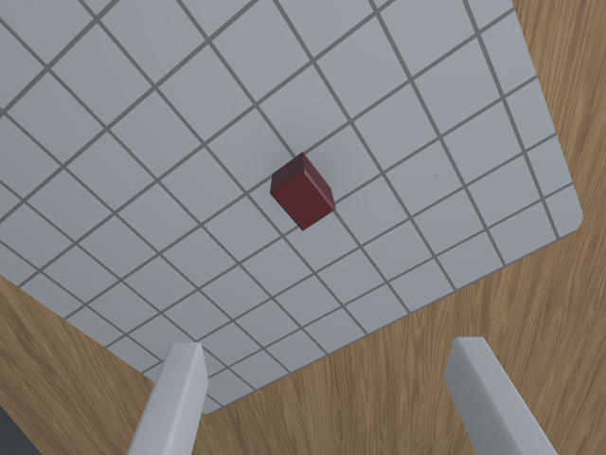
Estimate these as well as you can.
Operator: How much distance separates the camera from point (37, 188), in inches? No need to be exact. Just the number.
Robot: 10
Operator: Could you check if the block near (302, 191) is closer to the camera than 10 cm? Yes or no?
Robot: No.
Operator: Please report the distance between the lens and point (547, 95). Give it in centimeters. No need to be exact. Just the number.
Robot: 22
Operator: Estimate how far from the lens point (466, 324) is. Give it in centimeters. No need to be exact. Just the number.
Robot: 32
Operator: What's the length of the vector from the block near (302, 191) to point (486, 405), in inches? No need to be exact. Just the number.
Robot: 6
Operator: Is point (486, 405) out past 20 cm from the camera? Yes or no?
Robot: No.
